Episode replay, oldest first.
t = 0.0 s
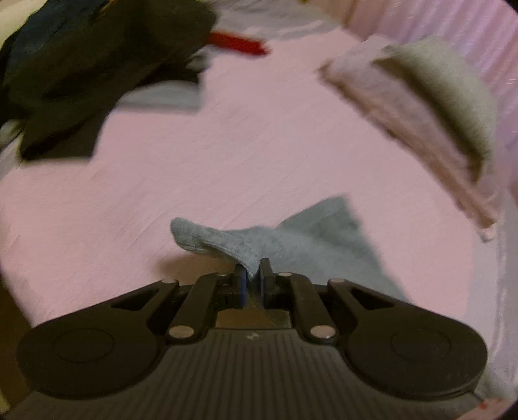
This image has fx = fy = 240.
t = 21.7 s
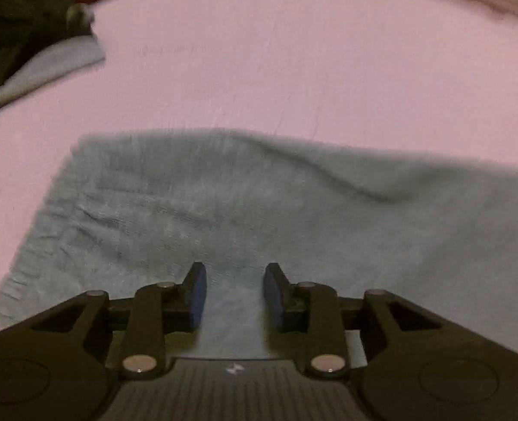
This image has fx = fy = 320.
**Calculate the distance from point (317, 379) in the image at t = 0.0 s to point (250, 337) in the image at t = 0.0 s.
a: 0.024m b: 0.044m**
a: 0.024m

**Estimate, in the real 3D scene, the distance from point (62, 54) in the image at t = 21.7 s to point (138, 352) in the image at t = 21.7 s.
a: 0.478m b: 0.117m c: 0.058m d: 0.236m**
a: 0.478m

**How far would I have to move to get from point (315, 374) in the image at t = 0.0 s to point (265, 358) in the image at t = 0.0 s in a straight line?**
0.014m.

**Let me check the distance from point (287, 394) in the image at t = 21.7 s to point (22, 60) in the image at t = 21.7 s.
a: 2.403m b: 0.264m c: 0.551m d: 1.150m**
c: 0.551m

